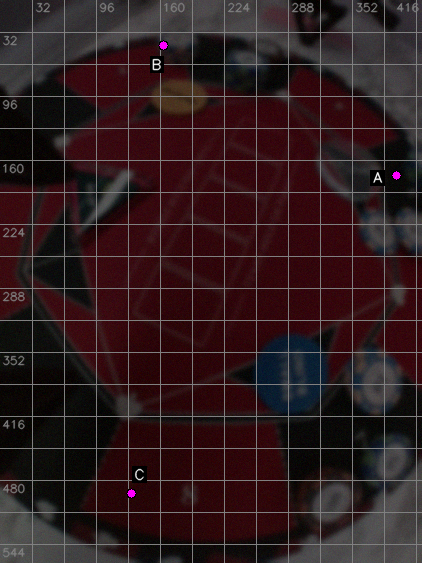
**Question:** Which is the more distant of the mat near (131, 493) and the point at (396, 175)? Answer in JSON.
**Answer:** {"estimate": "point at (396, 175)"}

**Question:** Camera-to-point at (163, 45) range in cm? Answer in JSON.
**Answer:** {"estimate_cm": 22.9}

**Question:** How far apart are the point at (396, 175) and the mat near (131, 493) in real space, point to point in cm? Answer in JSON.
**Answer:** {"estimate_cm": 32.9}

